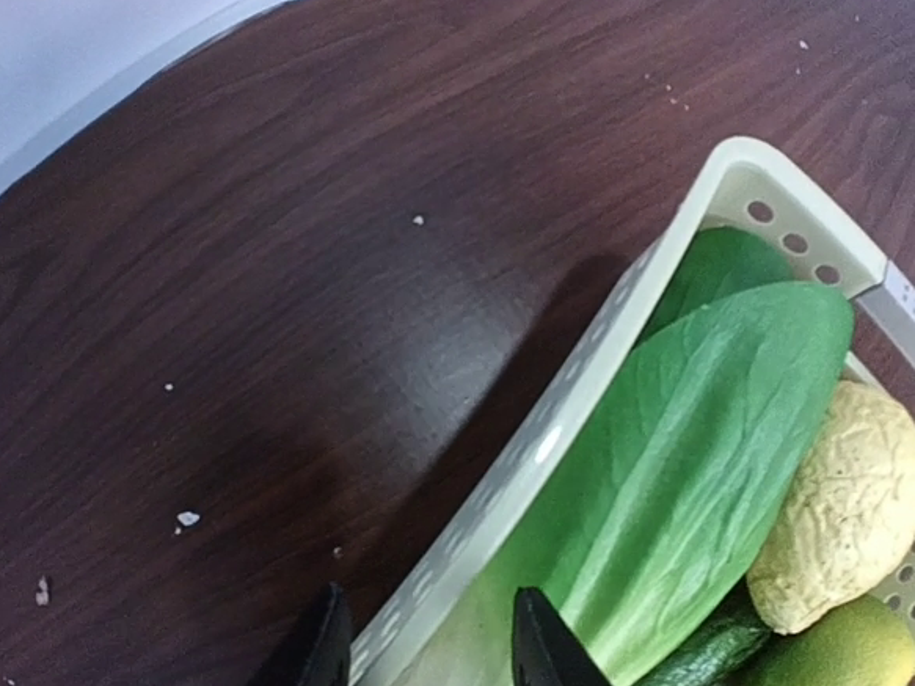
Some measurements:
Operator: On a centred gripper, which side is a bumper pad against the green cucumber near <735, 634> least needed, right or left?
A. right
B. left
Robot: B
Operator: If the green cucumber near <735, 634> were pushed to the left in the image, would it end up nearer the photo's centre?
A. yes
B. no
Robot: A
